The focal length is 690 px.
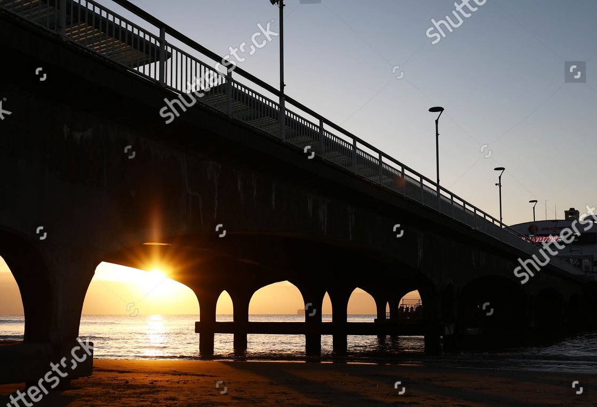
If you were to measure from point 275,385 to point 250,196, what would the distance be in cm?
566

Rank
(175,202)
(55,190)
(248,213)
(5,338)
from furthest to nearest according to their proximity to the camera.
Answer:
(5,338) → (248,213) → (175,202) → (55,190)

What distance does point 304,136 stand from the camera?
74.7 ft

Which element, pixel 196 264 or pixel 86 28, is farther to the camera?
pixel 196 264

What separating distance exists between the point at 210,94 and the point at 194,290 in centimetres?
2521

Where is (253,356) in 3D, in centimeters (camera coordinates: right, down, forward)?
(-261, 902, 4065)

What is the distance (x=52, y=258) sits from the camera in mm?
12924

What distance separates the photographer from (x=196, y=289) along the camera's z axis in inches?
1648

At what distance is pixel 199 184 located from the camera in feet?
57.6

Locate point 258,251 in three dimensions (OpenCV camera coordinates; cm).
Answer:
(-180, 218, 3127)

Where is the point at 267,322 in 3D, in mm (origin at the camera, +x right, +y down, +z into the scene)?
(-1786, 6846, 39580)

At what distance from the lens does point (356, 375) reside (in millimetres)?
20469

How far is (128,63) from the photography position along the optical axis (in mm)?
15259

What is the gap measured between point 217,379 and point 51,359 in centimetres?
611

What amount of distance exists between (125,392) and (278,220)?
8623 millimetres

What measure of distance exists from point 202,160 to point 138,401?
22.9 ft

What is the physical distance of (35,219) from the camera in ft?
41.1

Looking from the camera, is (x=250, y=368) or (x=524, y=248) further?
(x=524, y=248)

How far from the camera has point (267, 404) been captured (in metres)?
12.8

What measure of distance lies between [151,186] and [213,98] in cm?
393

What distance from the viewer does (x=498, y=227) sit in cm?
4527

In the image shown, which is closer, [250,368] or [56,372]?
[56,372]

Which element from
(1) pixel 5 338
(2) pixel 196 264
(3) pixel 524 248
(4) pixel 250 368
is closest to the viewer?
(4) pixel 250 368
